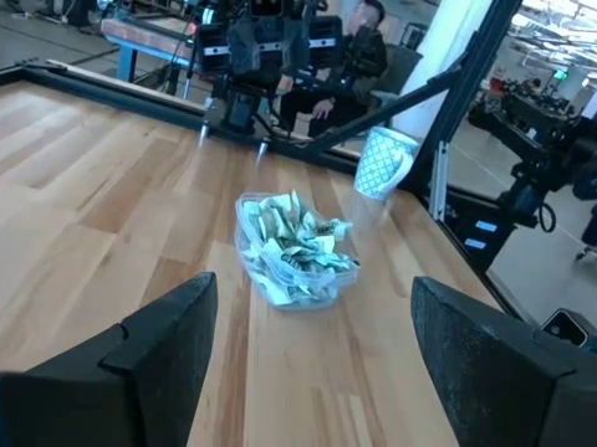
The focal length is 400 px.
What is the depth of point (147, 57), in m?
1.75
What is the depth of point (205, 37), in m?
0.55
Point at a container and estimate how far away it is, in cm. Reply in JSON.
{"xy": [296, 250], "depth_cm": 36.1}
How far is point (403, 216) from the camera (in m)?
0.66
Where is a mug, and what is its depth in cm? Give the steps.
Position in the image: (387, 163)
Opposite edges: (372, 197), (396, 132)
Span in pixels = √((396 − 372)² + (197 − 132)²) = 69 px
Physical span ≈ 11.3 cm
Depth = focal length × physical span / span in pixels = 400 × 11.3 / 69 = 65.5 cm
